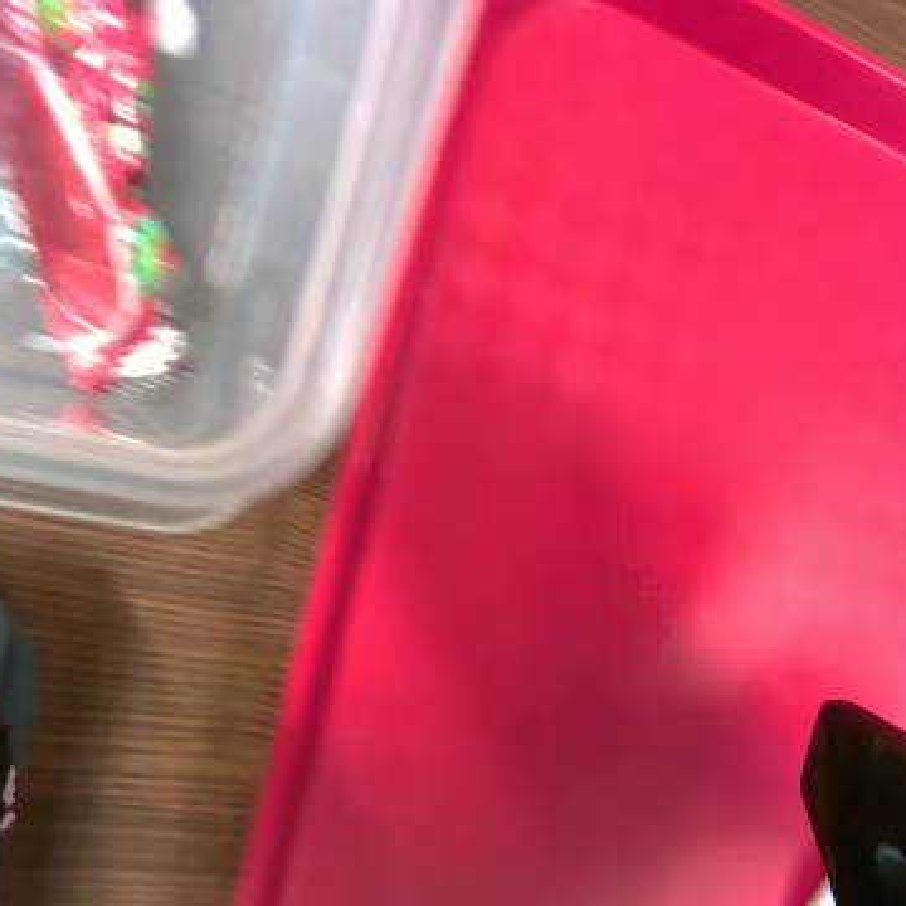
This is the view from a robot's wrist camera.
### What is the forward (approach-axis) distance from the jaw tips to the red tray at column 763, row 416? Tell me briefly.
About 16.1 centimetres.

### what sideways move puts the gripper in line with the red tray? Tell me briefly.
10.8 centimetres right.

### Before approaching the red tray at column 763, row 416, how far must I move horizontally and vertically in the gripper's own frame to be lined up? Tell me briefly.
Go 10.8 centimetres right and 2.8 centimetres down.

